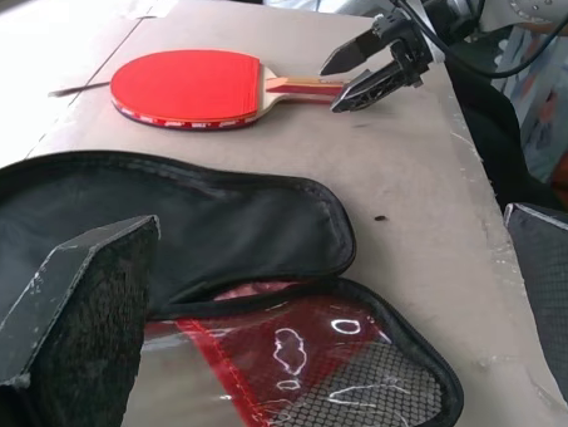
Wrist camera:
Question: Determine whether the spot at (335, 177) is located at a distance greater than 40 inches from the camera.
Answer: no

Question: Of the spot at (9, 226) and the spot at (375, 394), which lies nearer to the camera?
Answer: the spot at (375, 394)

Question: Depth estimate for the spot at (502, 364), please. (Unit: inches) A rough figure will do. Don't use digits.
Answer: eleven inches

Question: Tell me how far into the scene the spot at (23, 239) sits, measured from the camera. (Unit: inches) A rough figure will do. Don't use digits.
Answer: twelve inches

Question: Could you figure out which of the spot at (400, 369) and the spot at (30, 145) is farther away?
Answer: the spot at (30, 145)

